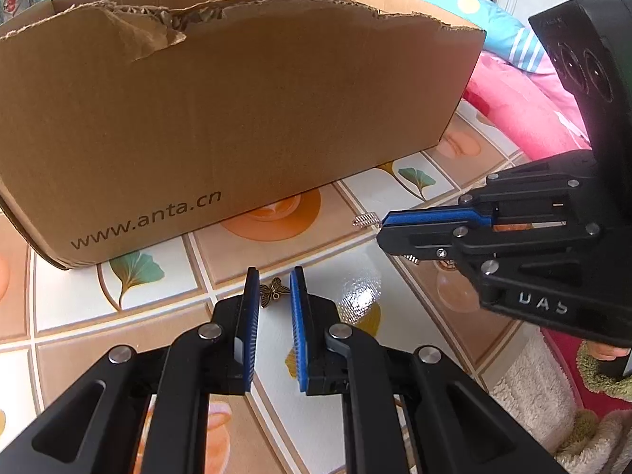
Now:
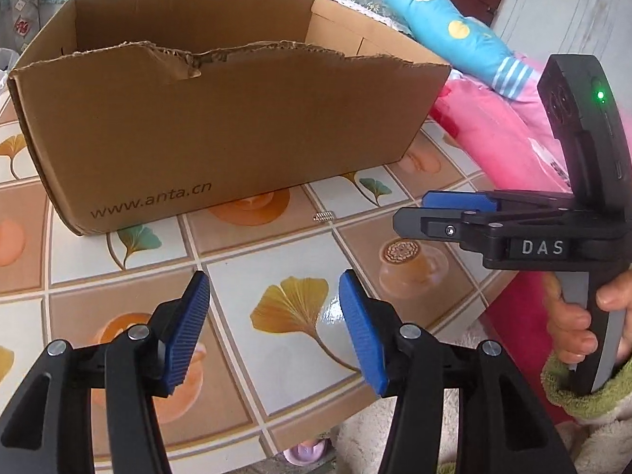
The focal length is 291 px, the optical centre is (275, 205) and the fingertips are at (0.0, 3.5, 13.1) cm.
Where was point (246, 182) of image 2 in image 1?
[265, 185]
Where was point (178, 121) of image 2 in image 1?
[163, 112]
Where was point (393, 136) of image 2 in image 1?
[433, 115]
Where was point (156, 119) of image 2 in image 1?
[131, 111]
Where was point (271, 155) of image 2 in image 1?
[294, 149]
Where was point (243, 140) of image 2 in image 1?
[257, 132]
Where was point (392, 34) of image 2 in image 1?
[413, 1]
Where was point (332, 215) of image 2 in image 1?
[375, 217]
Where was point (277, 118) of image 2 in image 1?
[299, 98]
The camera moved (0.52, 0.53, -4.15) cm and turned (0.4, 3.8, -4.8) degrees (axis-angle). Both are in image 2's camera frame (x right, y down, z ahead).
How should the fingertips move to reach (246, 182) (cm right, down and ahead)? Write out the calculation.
Match in image 1: (265, 185)
Lens distortion: small
With the camera's turn undone = (265, 185) rotated by (-0.4, -3.8, 4.8) degrees = (247, 185)
Parallax in y = 185 - 182 = 3 px, too small to triangulate
Estimated depth ≈ 19.0 cm
Right of the camera = (x - centre x) × depth / focal length = (246 - 275) × 19.0 / 291 = -1.9 cm
Down from the camera = (y - centre y) × depth / focal length = (182 - 205) × 19.0 / 291 = -1.5 cm
Offset = (right, down, depth) - fingertips = (-1.9, -1.5, 19.0) - (0.0, 3.5, 13.1) = (-1.9, -5.0, 5.9) cm
Would closing now pinch that exact spot? no
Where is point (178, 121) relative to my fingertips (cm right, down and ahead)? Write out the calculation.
Match in image 1: (163, 112)
Lens distortion: large, but it mostly cancels out here
With the camera's turn undone = (163, 112) rotated by (-0.4, -3.8, 4.8) degrees = (149, 102)
Parallax in x = 149 - 178 = -29 px
Pixels from centre = 149 - 275 = -126 px
Depth = (focal length × move right - pixels from centre × move ahead) / parallax = (291 × 0.52 - (-126) × (-4.15)) / (-29) = (151.32 - 522.9) / (-29) = -371.58 / (-29) = 12.8 cm
Right of the camera ≈ -4.6 cm
Down from the camera ≈ -3.9 cm
Offset = (right, down, depth) - fingertips = (-4.6, -3.9, 12.8) - (0.0, 3.5, 13.1) = (-4.6, -7.4, -0.3) cm
Would closing now pinch that exact spot? no
